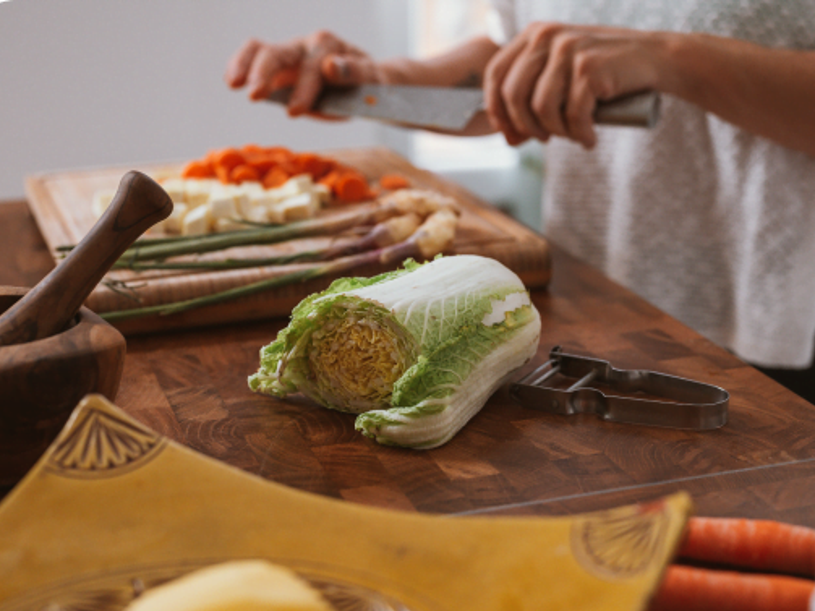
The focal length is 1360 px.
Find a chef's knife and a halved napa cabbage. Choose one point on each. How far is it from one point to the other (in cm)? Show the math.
Chef's knife: at (452, 104), depth ≈ 107.8 cm
Halved napa cabbage: at (407, 346), depth ≈ 77.1 cm
Offset across the image ≈ 18.8 cm
Depth offset = 107.8 - 77.1 = 30.7 cm
Straight-line distance = √(offset across the image² + depth offset²) = √(18.8² + 30.7²) = 36.0 cm
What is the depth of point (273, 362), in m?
0.80
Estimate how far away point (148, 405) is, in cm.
80.7
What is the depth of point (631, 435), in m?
0.77
